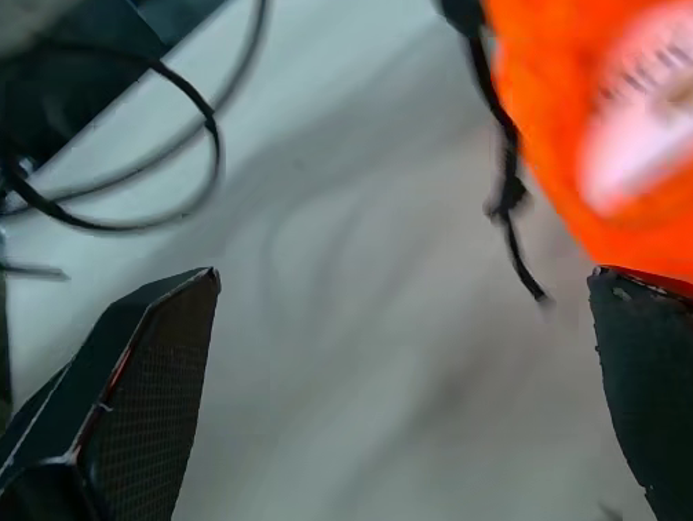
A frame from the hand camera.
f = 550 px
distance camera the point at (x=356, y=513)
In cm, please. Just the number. 14.9
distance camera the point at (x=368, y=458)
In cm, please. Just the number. 15.8
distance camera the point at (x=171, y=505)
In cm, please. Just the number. 7.7
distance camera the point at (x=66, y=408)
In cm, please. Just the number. 6.2
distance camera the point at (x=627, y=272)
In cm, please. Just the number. 9.1
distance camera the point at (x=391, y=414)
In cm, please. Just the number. 16.3
